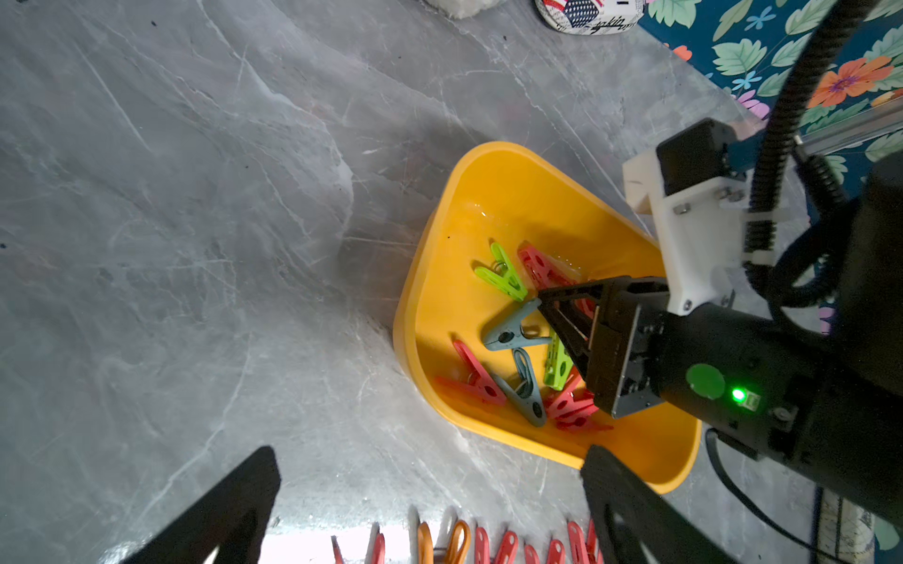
Depth-wise, along the approach, the grey-blue clothespin located at <506, 335> lies in front of the fingers by 137 mm.
As far as I can tell, the green clothespin located at <500, 277> is 246 mm from the camera.
To line up with the green clothespin located at <500, 277>, the gripper must shift right.
From the hand's current position, the grey-blue clothespin located at <506, 335> is to the right.
In the left-right direction, the red clothespin located at <481, 384> is displaced from the claw by 32 mm right.
